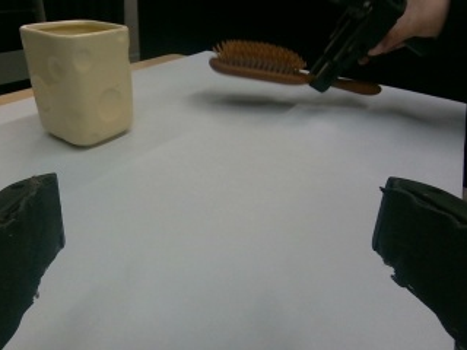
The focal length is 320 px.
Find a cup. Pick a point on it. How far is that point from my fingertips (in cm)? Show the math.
Where the fingertips would meet: pixel (215, 196), depth ~ 11.4 cm
Cup: pixel (75, 48), depth ~ 27.2 cm
Ahead = object depth - fingertip depth = 27.2 - 11.4 = 15.8 cm
Right of the fingertips ~ -10.7 cm
Down from the fingertips ~ -11.7 cm
Straight-line distance = sqrt(ahead**2 + right**2 + down**2) = sqrt(15.8**2 + (-10.7)**2 + (-11.7)**2) = 22.4 cm
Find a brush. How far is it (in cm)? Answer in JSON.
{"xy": [253, 60], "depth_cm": 42.5}
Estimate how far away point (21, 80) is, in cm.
169.3
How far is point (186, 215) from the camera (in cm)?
24.9
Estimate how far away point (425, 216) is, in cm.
7.2
